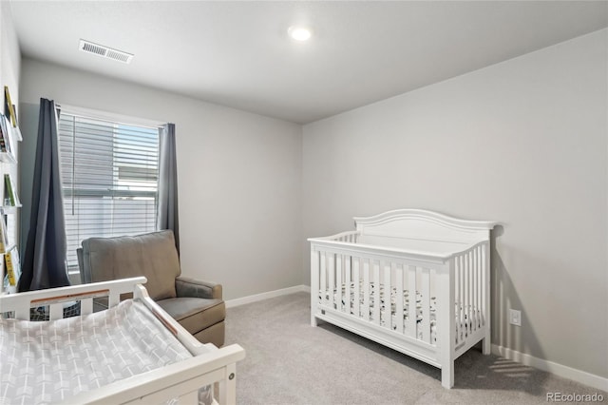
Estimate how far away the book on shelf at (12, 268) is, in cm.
169.6
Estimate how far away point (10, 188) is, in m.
1.745
